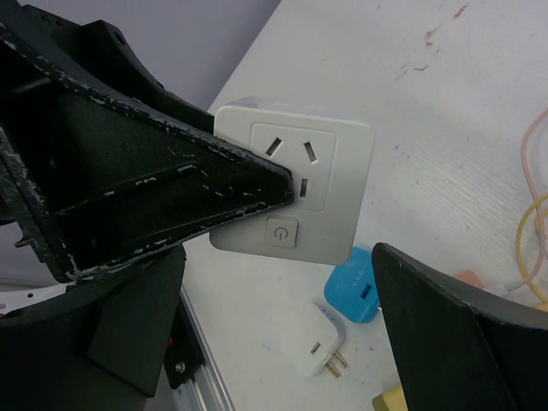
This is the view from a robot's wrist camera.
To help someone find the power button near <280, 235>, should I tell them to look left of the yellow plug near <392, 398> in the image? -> yes
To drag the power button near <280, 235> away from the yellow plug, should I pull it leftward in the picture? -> yes
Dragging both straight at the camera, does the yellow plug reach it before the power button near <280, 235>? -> no
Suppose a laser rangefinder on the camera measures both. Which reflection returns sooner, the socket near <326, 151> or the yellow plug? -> the socket
